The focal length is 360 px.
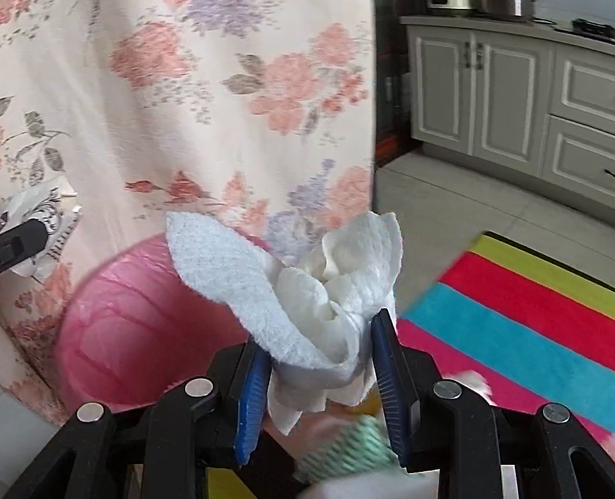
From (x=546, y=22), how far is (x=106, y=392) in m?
2.16

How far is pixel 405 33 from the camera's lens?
182.4 cm

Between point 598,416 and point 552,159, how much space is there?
1.49 metres

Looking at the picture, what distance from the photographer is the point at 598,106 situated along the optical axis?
3.357 ft

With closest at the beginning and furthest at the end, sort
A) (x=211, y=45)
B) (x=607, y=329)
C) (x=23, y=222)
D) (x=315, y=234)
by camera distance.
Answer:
(x=23, y=222) < (x=607, y=329) < (x=211, y=45) < (x=315, y=234)

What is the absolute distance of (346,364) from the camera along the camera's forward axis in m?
0.10

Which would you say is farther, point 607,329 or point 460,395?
point 607,329

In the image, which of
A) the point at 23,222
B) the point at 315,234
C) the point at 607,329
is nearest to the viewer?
the point at 23,222

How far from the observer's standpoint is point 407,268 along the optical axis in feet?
4.29

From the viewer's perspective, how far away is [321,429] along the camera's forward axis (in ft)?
0.83

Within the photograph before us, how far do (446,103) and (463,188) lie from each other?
44.0cm

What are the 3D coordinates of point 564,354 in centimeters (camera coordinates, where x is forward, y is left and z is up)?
(27.7, -24.6, -10.6)

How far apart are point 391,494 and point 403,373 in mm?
164

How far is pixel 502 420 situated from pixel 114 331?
425 millimetres

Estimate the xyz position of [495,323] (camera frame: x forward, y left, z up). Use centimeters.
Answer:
(32.8, -18.9, -7.7)

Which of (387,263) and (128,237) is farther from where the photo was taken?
(128,237)

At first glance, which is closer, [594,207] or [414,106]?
[594,207]

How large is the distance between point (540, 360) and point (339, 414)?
7.69 inches

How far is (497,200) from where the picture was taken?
5.030 feet

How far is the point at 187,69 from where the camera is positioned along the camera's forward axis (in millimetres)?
332

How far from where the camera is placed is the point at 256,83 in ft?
1.37

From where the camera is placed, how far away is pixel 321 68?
464mm

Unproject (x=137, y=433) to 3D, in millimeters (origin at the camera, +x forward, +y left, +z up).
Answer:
(69, 39, -42)
